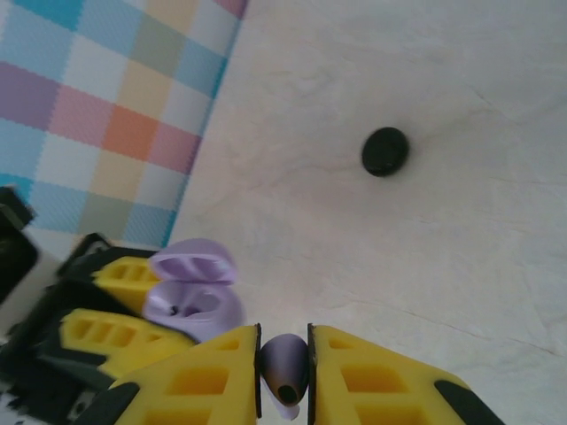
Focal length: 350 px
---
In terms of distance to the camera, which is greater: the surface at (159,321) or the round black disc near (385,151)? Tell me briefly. The round black disc near (385,151).
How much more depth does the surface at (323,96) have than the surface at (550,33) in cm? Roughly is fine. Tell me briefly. Estimated 18cm.
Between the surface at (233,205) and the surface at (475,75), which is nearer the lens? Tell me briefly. The surface at (475,75) is closest.
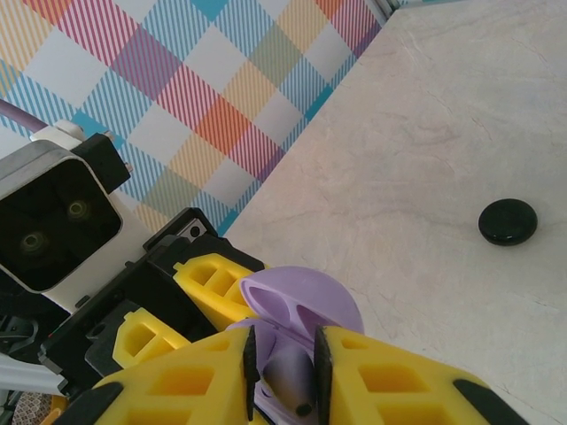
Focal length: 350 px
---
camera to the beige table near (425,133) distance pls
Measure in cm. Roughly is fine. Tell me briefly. That's 48cm.
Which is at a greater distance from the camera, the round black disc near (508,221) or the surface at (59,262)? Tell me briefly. The round black disc near (508,221) is more distant.
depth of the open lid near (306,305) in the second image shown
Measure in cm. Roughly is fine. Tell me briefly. Looks like 10cm.
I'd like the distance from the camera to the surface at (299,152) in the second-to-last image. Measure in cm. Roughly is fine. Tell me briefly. I'd estimate 46cm.
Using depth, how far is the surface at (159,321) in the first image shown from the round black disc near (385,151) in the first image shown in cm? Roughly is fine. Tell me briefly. My estimate is 26cm.
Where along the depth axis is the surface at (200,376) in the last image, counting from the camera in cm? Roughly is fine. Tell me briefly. I'd say 7cm.
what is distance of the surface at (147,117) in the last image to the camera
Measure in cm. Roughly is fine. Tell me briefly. The camera is 63cm from the surface at (147,117) in the last image.
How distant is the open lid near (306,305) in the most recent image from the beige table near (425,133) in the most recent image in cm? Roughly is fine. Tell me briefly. About 46cm, straight-line.
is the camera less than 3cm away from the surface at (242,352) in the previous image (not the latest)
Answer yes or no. no
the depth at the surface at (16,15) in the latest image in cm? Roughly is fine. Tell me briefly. The depth is 50cm.
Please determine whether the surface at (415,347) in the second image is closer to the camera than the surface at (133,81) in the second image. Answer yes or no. yes
